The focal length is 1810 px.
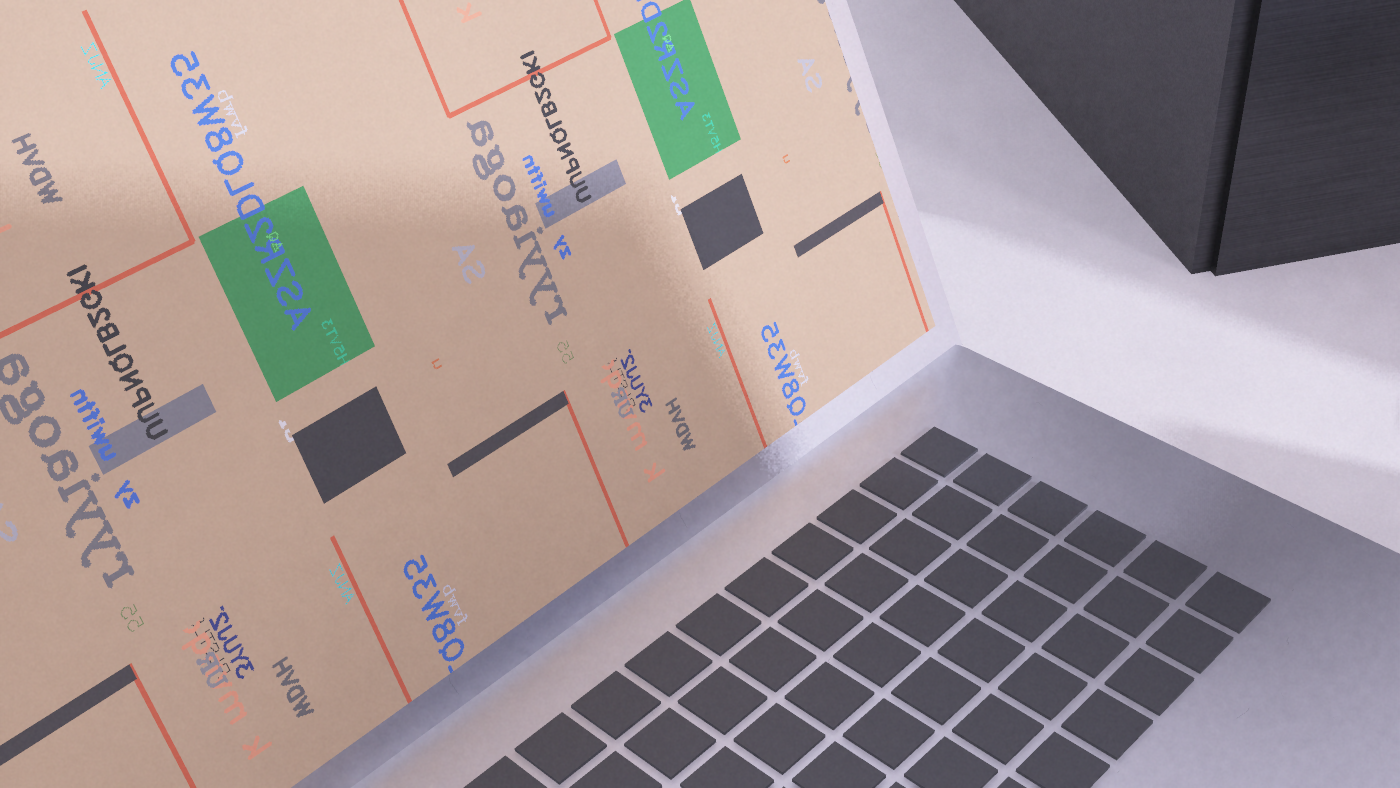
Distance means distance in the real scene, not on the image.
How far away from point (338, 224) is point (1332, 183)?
1.143 ft

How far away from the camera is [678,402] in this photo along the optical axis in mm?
500

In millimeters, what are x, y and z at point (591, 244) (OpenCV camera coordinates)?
(-29, -40, 480)

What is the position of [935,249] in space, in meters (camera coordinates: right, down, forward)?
(0.083, -0.051, 0.638)

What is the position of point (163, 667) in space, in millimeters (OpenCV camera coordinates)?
(-120, 61, 406)

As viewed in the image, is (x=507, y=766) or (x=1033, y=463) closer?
(x=507, y=766)

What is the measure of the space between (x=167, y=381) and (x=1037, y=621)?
22.7cm

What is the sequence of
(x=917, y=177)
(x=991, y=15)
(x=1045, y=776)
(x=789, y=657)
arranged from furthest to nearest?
(x=991, y=15) → (x=917, y=177) → (x=789, y=657) → (x=1045, y=776)

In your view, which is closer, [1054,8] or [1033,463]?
[1033,463]

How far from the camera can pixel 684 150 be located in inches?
19.69

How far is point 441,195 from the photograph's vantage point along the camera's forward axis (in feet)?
1.48

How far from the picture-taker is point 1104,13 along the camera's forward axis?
65.1 cm

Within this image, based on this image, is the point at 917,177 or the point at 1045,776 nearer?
the point at 1045,776

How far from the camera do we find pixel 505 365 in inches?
18.24

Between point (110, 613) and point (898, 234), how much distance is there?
0.870ft

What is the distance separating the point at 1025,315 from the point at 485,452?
222mm

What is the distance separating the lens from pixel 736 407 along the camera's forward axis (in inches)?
20.22

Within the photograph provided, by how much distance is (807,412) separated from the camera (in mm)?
531

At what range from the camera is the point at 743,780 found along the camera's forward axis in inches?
17.07

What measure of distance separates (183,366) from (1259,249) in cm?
37.4

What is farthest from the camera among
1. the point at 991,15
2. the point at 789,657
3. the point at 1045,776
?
the point at 991,15

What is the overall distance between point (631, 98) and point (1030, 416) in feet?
0.51

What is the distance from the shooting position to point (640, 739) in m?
0.45
